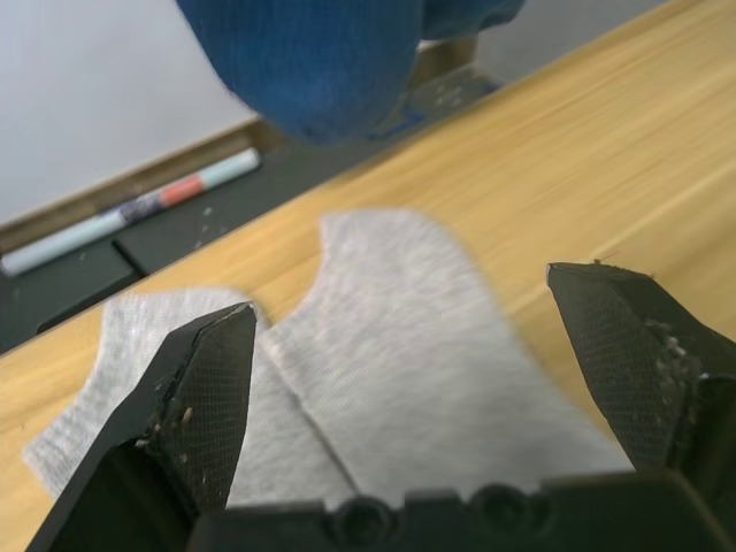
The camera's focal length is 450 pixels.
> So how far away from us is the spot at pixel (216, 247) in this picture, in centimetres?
Estimated at 20.7 cm.
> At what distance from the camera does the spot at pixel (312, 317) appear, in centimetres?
17.9 cm.
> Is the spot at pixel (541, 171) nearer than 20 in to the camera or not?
yes
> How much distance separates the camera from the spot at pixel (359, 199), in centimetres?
It's 21.5 cm away.
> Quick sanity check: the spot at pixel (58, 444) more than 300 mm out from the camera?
no
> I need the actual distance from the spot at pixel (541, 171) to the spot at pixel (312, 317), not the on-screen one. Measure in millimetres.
About 133 mm apart.
